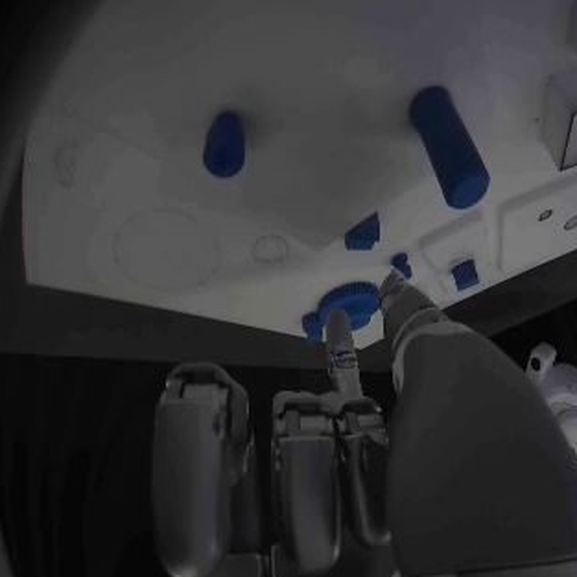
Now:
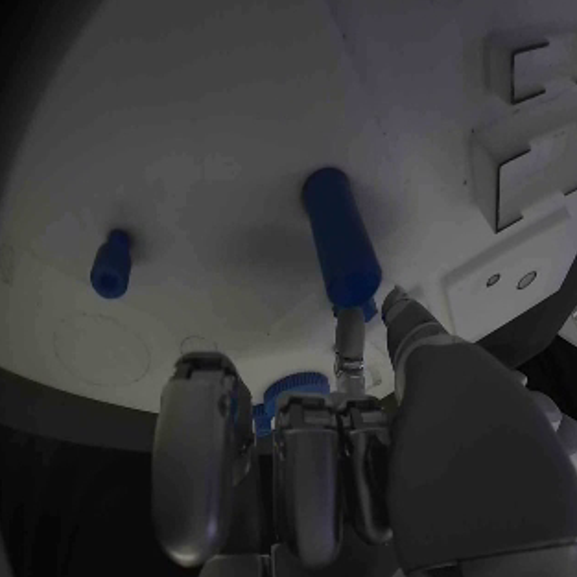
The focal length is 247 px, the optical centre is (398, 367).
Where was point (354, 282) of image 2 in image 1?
[469, 184]
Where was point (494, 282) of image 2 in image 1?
[546, 218]
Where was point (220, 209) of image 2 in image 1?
[335, 104]
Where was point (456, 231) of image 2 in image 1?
[521, 163]
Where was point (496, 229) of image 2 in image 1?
[560, 168]
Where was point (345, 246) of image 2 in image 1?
[463, 153]
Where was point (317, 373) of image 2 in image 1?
[373, 285]
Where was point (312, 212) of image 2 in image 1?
[425, 121]
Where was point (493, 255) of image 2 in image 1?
[550, 191]
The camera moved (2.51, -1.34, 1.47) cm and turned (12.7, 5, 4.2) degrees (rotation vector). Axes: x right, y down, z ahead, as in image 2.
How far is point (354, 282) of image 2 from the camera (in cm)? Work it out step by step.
In image 1: (469, 184)
Lens distortion: too large to triangulate
Depth by eye ≈ 6.4 cm
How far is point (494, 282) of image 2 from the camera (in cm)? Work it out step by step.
In image 1: (546, 218)
Lens distortion: too large to triangulate
Depth by eye ≈ 19.6 cm
